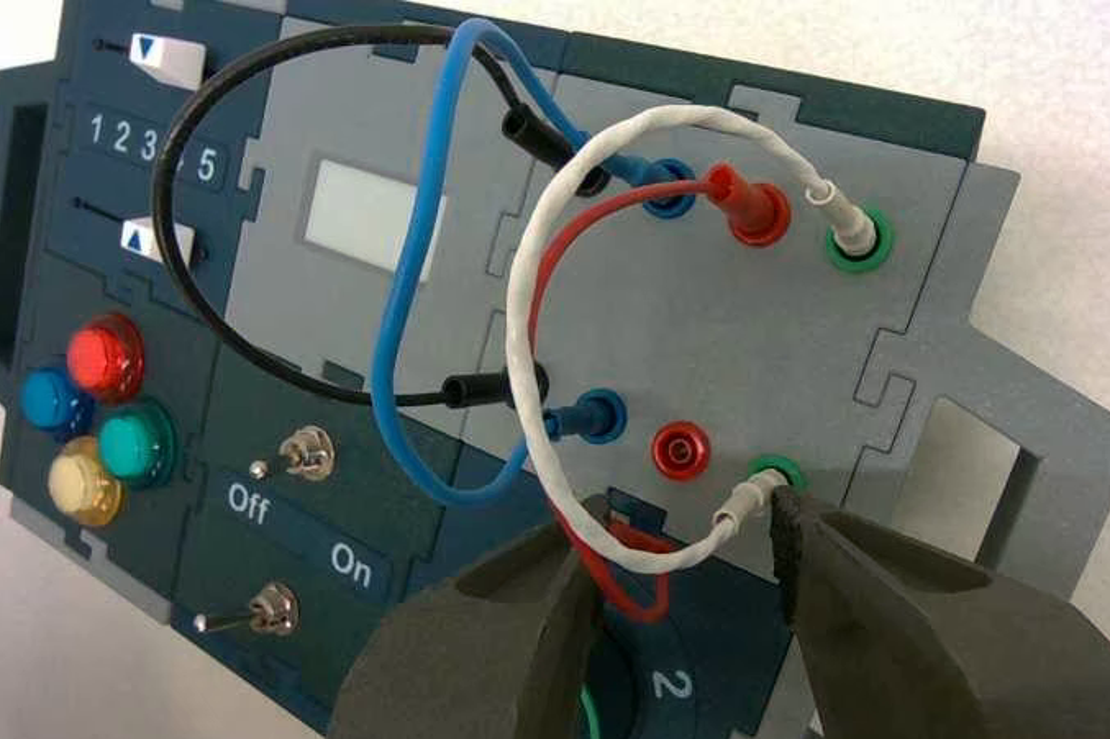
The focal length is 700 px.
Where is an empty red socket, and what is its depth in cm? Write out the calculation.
Pixel: (681, 449)
Opposite edges: (651, 450), (710, 450)
Span in pixels = 710 − 651 = 59 px
True span ≈ 1.4 cm
Distance = focal length × true span ÷ span in pixels = 700 × 1.4 ÷ 59 = 16.6 cm
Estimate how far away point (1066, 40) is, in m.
0.203
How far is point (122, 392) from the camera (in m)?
0.240
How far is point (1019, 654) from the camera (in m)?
0.074
